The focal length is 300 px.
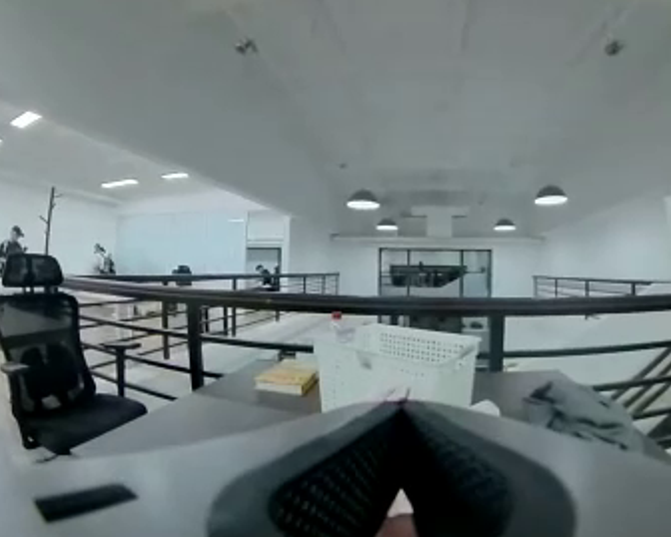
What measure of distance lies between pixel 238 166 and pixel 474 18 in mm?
3286

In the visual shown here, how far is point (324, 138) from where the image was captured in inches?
192.35

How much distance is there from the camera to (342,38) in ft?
9.26

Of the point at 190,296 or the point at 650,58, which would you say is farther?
the point at 650,58

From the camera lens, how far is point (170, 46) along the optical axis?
2.47m

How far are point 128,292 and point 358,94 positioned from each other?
3.61 m

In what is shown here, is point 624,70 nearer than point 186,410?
No

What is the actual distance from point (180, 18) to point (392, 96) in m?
2.71

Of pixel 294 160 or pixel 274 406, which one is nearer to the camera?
pixel 274 406

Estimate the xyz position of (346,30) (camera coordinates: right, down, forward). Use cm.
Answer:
(0.4, -250.7, 270.6)

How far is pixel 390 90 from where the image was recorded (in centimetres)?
361.4

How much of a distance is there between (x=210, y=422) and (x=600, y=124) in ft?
17.19

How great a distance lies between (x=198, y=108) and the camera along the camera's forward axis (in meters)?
3.05

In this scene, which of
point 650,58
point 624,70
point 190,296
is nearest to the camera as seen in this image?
point 190,296

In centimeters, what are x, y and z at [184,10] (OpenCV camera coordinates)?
(-162.0, -245.1, 236.2)

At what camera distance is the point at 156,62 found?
244.4 centimetres

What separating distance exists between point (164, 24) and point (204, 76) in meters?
0.71

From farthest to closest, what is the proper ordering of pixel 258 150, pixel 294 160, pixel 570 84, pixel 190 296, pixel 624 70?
pixel 294 160
pixel 258 150
pixel 570 84
pixel 624 70
pixel 190 296

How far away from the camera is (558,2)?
67.53 inches

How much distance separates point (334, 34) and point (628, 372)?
183.72 inches

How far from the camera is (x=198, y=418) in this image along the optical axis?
0.73 meters

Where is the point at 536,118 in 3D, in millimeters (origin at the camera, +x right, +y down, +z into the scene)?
(2792, -2177, 3394)

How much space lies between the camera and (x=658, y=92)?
1.95 m
